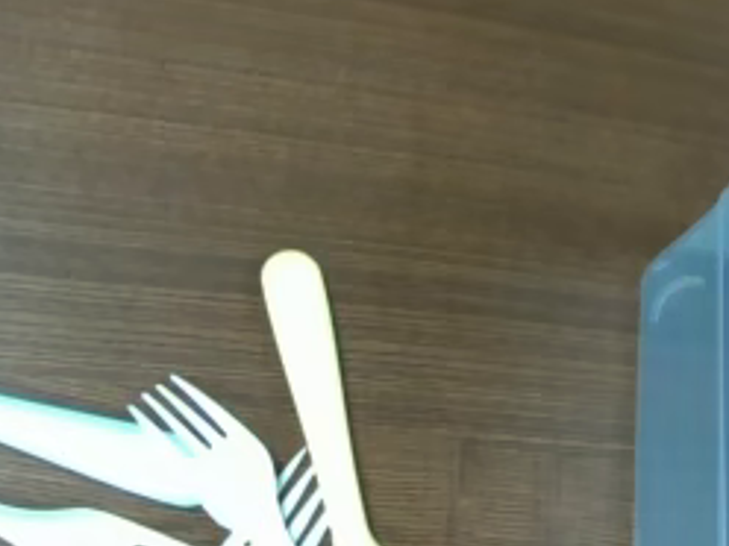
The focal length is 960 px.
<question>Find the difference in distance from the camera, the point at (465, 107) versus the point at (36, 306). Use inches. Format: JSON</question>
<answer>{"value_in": 2.7}</answer>
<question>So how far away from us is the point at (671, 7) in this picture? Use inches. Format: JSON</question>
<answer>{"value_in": 17.4}</answer>
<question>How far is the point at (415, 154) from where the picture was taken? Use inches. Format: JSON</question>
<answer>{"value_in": 15.1}</answer>
